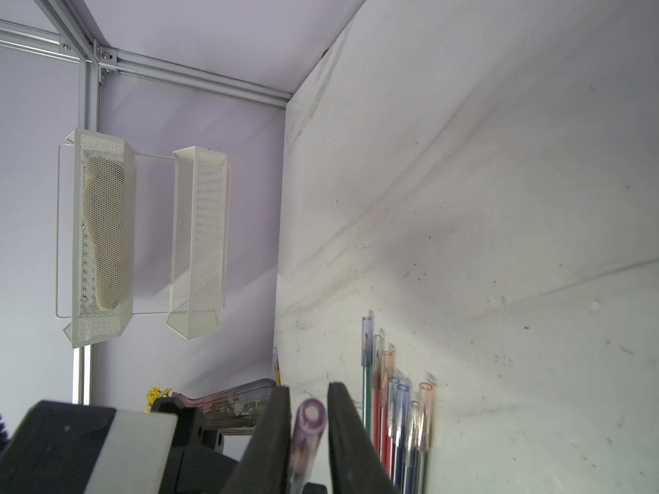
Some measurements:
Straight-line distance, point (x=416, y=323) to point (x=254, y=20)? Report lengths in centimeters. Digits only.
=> 47.1
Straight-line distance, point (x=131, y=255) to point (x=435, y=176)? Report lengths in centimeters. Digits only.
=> 56.0
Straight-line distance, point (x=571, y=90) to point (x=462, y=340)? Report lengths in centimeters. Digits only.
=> 14.7
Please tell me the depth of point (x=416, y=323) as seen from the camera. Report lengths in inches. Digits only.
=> 9.5
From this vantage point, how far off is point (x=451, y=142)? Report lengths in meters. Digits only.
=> 0.215
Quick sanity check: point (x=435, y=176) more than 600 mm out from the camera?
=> no
